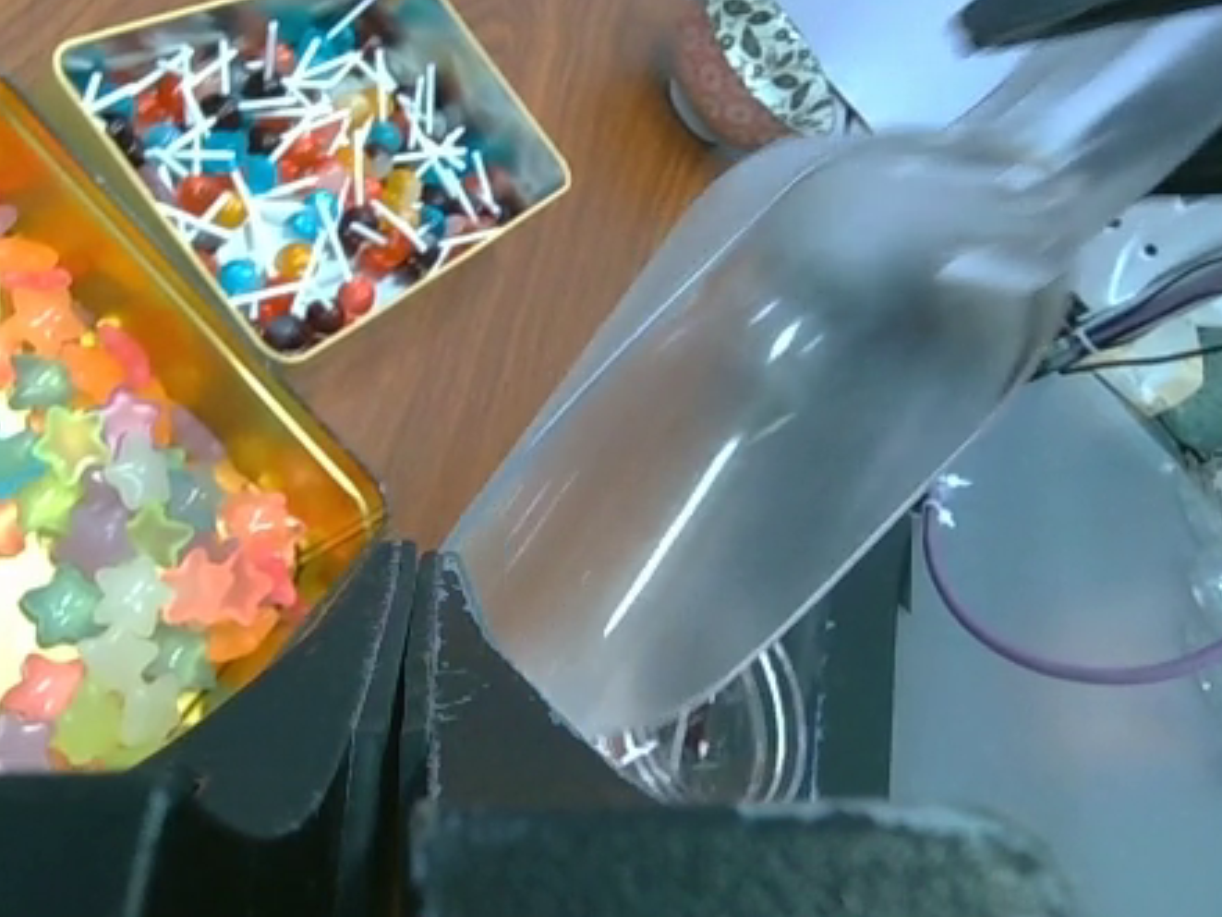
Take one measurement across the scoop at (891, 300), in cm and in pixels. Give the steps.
Real span ≈ 5.3 cm
Endpoints: (743, 167), (1003, 401)
Span in pixels = √((1003 - 743)² + (401 - 167)²) = 350 px
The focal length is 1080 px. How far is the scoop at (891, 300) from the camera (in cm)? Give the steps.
Depth = focal length · real span / span in pixels = 1080 · 5.3 / 350 = 16.4 cm
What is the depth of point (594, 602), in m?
0.15
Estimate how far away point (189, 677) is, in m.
0.29
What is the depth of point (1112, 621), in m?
0.71
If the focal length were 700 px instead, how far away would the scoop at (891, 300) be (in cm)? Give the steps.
Depth = focal length · real span / span in pixels = 700 · 5.3 / 350 = 10.6 cm
